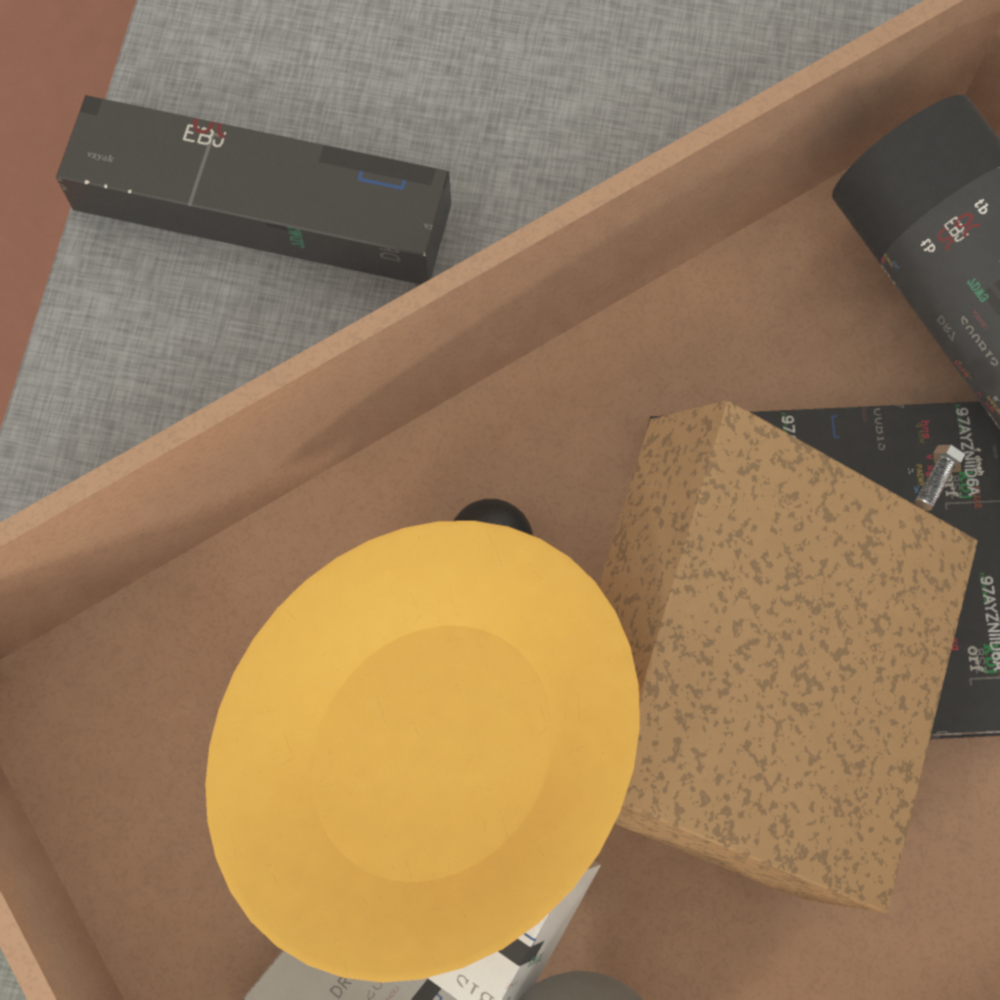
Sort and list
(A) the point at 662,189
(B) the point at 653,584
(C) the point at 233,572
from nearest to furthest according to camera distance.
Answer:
1. (B) the point at 653,584
2. (A) the point at 662,189
3. (C) the point at 233,572

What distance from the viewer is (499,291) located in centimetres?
71.8

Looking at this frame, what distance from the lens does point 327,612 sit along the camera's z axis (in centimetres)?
67.6

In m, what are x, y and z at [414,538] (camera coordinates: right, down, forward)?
(-0.035, 0.016, 0.670)

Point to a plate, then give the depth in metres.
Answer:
(422, 751), 0.639 metres

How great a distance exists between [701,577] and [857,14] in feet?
1.278

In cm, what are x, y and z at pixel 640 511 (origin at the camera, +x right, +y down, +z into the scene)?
(5.8, 0.5, 67.2)

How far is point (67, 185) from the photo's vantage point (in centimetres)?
80.7

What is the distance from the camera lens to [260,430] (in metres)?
0.700

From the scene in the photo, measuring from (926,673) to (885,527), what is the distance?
0.211 ft

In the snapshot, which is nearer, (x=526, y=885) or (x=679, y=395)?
(x=526, y=885)

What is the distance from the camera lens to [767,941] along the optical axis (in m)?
0.718

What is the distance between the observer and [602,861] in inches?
28.69

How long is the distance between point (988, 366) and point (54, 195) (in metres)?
1.148

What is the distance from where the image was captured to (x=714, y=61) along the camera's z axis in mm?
860

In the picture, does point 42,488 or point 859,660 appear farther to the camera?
point 42,488

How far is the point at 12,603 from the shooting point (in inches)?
27.93

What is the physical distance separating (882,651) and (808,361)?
183mm
